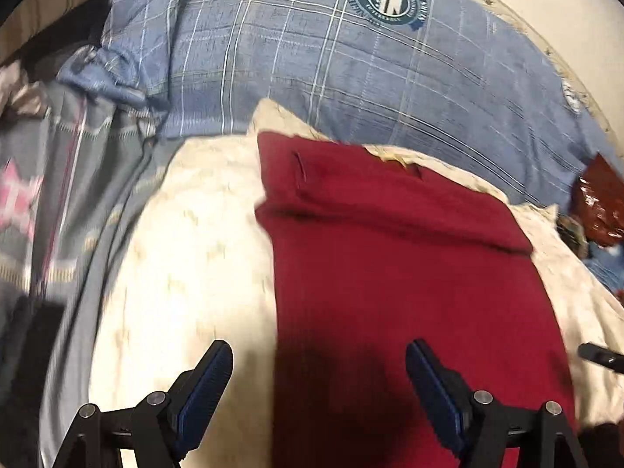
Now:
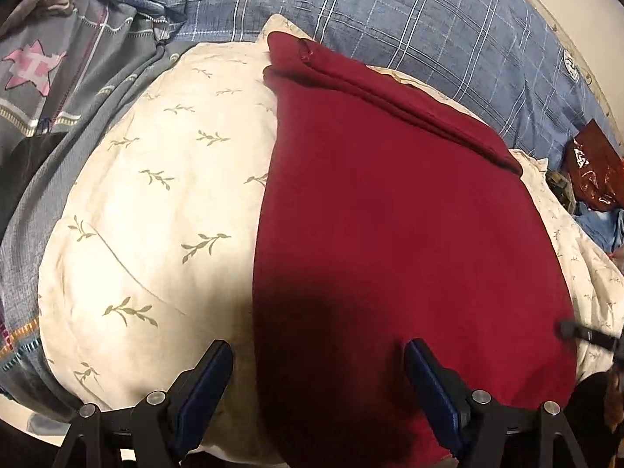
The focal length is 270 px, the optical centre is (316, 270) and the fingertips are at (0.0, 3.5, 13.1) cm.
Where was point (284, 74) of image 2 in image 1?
[279, 211]
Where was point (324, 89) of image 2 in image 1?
[323, 221]
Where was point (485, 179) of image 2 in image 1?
[494, 270]
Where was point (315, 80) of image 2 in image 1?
[313, 214]
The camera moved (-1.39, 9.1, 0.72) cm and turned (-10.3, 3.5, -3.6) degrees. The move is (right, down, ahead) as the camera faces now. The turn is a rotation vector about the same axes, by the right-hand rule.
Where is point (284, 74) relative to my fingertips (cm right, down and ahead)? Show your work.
Match in image 1: (279, 211)
Lens distortion: too large to triangulate
Depth ~ 20.4 cm
Right of the camera ~ -3.0 cm
Down from the camera ~ -18.4 cm
Offset = (right, down, depth) - fingertips = (-3.0, -18.4, 20.4) - (0.0, 3.5, 13.1) = (-3.0, -21.9, 7.3) cm
Between the fingers? no
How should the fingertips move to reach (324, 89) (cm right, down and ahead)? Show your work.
Match in image 1: (323, 221)
Lens distortion: too large to triangulate
Depth ~ 21.2 cm
Right of the camera ~ 0.7 cm
Down from the camera ~ -17.0 cm
Offset = (right, down, depth) - fingertips = (0.7, -17.0, 21.2) - (0.0, 3.5, 13.1) = (0.7, -20.5, 8.1) cm
Between the fingers? no
